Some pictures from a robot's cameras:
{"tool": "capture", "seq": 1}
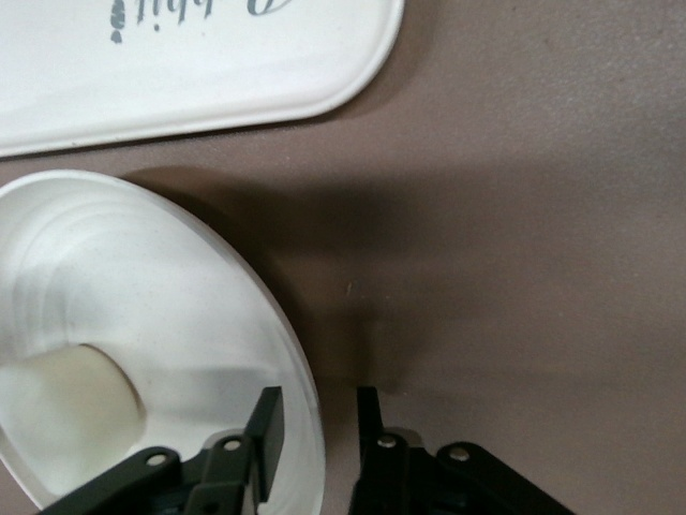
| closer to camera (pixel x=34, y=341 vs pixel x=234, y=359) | Pixel x=234, y=359 |
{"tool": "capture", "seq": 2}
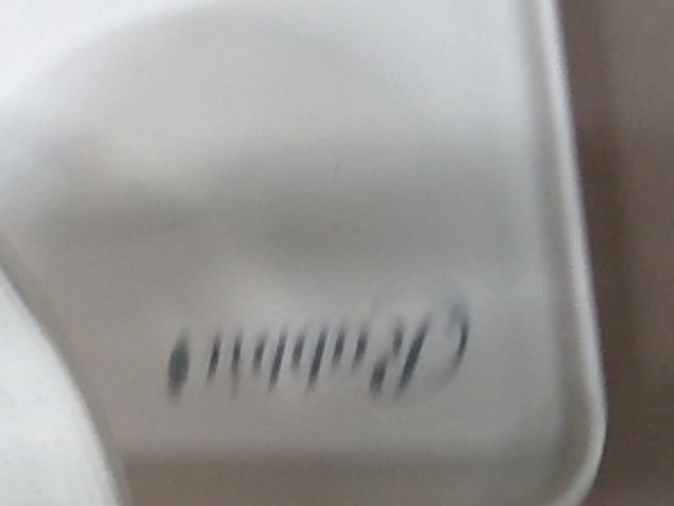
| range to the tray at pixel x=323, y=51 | 22 cm |
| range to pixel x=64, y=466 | 16 cm |
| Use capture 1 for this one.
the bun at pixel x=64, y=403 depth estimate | 17 cm |
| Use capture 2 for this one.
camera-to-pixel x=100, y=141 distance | 25 cm |
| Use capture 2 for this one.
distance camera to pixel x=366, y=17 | 22 cm |
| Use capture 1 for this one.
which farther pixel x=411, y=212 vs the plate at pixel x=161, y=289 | The plate at pixel x=161, y=289 |
